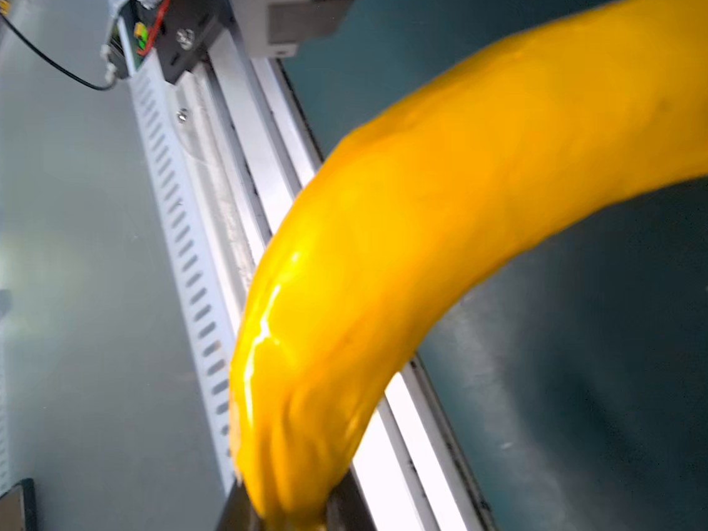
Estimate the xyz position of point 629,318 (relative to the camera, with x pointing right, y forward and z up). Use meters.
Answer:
(0.084, 0.150, -0.015)

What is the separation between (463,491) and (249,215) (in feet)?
0.53

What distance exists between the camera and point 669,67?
7.1 cm

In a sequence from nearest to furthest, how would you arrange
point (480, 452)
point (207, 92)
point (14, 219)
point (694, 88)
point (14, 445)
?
point (694, 88), point (480, 452), point (207, 92), point (14, 445), point (14, 219)

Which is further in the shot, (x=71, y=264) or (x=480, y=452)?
(x=71, y=264)

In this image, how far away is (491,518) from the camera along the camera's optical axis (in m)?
0.17

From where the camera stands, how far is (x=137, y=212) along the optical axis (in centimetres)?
30.5

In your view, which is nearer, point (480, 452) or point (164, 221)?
point (480, 452)

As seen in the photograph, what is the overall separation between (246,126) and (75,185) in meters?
0.24

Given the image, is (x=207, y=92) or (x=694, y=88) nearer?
(x=694, y=88)

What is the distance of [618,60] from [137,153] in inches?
12.90

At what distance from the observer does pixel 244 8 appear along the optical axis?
0.07 metres

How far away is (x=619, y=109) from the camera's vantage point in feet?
0.23

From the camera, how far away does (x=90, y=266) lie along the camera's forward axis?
33.8cm

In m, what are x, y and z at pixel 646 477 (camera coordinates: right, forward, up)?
(0.085, 0.145, -0.059)

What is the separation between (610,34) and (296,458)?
0.265 feet

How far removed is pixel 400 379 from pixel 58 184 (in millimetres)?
405

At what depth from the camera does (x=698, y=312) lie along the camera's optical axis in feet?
0.47

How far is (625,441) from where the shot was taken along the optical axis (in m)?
0.15

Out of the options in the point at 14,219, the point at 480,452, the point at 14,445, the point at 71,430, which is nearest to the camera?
the point at 480,452

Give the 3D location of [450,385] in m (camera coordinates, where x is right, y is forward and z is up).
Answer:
(0.036, 0.176, -0.044)

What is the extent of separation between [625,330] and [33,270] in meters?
0.50

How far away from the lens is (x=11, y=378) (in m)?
0.41
